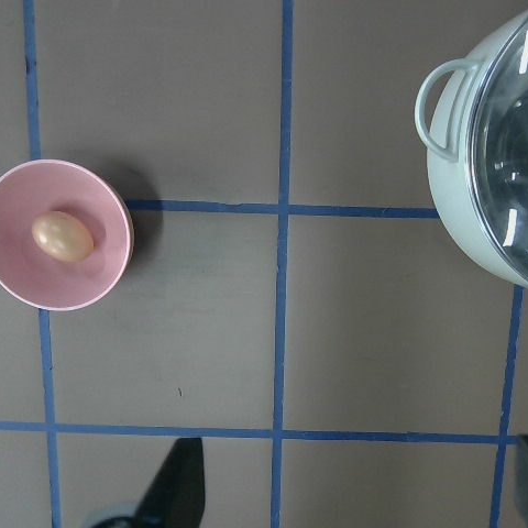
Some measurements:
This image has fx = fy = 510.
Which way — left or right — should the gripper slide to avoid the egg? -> right
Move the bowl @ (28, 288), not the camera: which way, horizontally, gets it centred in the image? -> right
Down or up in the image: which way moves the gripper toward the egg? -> up
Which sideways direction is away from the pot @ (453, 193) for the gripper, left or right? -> left
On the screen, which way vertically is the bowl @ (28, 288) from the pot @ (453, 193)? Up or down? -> down
